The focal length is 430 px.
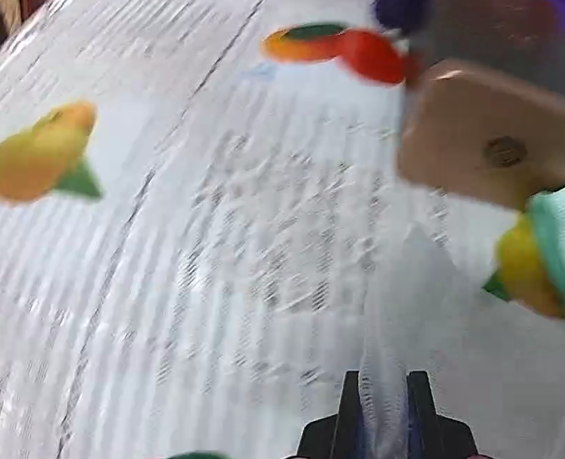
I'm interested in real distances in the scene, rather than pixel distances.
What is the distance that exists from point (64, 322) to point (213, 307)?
5.8 cm

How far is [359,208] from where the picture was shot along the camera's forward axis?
17.5 centimetres

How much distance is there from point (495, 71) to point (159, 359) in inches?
6.16

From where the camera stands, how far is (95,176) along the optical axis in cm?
17.8

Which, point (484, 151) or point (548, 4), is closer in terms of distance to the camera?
point (484, 151)

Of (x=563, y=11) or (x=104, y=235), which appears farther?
(x=563, y=11)

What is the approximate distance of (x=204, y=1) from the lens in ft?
0.86

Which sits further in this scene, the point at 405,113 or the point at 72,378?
the point at 405,113

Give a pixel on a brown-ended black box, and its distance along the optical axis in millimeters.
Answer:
(496,89), 134 millimeters

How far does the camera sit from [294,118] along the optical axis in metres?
0.20

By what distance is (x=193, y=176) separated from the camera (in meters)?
0.18

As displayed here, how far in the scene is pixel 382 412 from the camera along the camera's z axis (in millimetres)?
127

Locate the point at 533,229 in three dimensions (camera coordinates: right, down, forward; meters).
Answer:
(0.112, -0.002, 0.170)

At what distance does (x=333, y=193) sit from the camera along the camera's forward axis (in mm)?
178

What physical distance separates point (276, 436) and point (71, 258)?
0.337 ft

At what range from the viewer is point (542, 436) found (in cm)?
12.4

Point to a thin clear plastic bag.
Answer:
(383,390)

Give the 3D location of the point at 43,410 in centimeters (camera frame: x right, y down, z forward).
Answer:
(-8.8, 5.8, 12.6)

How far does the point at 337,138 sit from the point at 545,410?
0.15 meters
